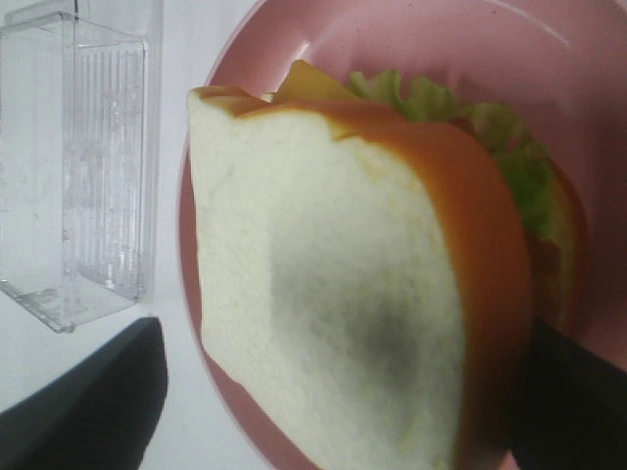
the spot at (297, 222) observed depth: 10.5 cm
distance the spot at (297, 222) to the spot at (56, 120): 36.0 cm
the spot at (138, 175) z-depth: 32.0 cm
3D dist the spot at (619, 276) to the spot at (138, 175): 27.3 cm
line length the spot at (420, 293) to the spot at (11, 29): 36.0 cm
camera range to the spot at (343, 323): 9.8 cm
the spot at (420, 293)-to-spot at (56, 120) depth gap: 31.1 cm
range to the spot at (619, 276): 14.3 cm
